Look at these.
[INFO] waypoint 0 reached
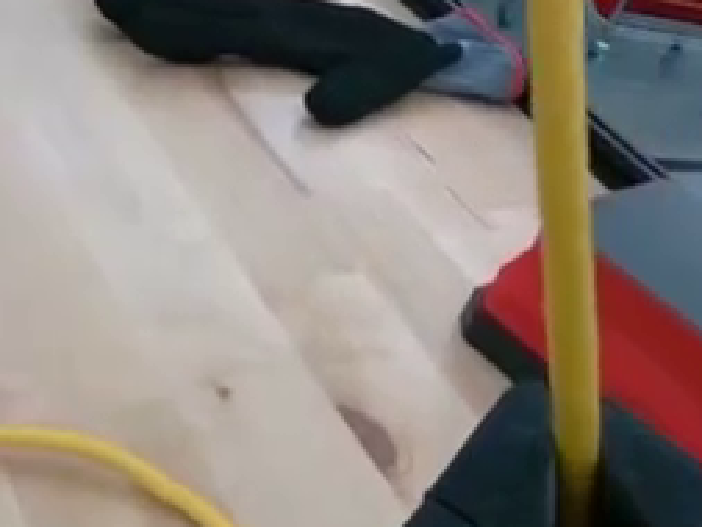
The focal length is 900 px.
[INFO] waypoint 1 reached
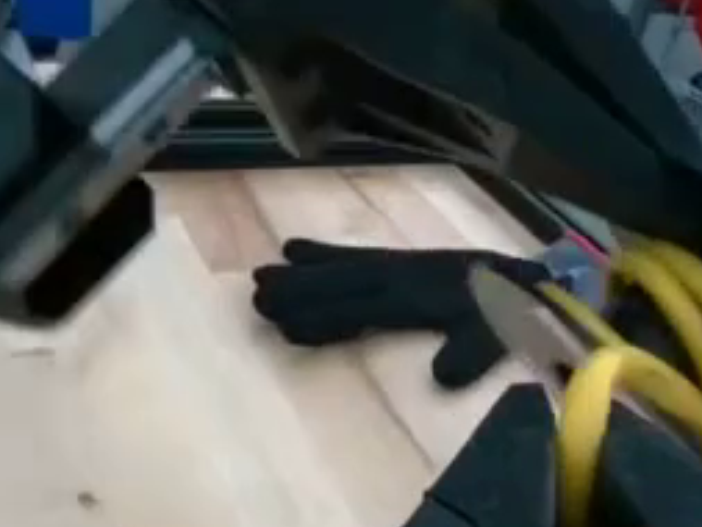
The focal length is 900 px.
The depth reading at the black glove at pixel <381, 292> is 0.485 m.
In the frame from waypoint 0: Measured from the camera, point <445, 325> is 0.311 m away.
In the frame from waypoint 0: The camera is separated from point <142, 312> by 0.270 m.
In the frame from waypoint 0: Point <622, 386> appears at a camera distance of 0.273 m.
